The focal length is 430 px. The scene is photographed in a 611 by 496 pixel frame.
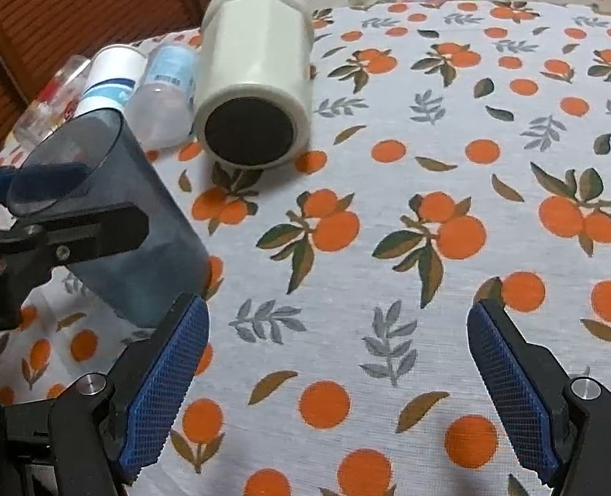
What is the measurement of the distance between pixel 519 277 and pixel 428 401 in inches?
2.78

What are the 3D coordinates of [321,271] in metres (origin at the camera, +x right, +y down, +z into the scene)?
(0.008, 0.012, 0.212)

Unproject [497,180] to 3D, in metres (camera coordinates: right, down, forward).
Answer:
(0.105, -0.035, 0.212)

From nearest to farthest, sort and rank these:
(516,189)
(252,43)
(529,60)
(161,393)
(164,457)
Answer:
(161,393) < (164,457) < (516,189) < (252,43) < (529,60)

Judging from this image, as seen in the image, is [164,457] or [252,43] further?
[252,43]

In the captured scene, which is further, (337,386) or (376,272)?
(376,272)

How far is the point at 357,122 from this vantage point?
0.273 m

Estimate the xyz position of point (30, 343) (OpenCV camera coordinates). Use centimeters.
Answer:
(-18.2, 6.9, 23.4)

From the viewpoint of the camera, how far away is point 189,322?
10.8 centimetres

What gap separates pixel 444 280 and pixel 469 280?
12 mm

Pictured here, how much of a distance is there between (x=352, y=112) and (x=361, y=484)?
0.231m

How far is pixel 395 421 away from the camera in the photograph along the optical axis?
6.23 inches

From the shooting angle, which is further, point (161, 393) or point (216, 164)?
point (216, 164)

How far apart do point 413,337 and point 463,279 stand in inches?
1.44

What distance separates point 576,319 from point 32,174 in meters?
0.250

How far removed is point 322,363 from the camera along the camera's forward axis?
18.3 cm

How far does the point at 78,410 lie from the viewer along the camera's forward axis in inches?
2.88

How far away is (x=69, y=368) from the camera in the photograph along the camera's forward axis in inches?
8.46

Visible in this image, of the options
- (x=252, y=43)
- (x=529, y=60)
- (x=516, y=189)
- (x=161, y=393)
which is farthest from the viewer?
(x=529, y=60)

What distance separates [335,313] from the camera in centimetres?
19.6

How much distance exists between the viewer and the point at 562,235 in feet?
0.594

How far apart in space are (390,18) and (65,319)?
0.374 metres

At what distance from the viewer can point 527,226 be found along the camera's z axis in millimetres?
191
